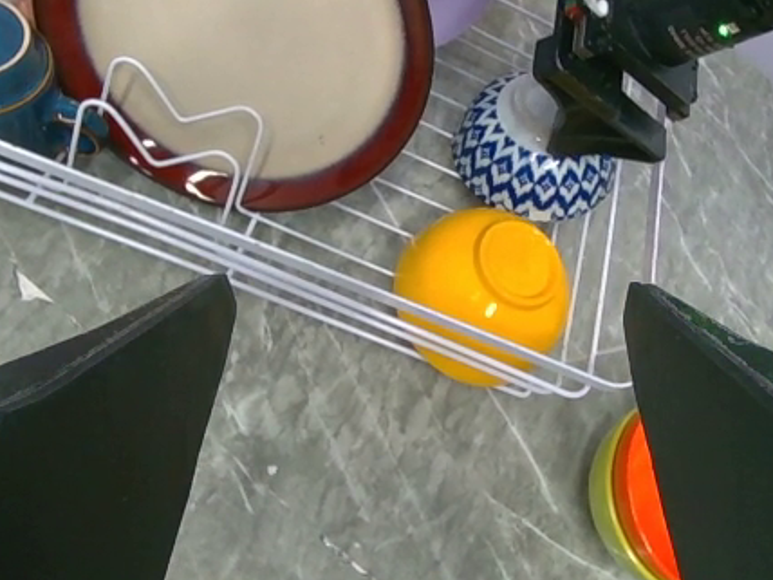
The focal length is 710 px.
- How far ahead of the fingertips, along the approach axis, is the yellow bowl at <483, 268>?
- 14.5 cm
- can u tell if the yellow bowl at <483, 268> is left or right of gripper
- right
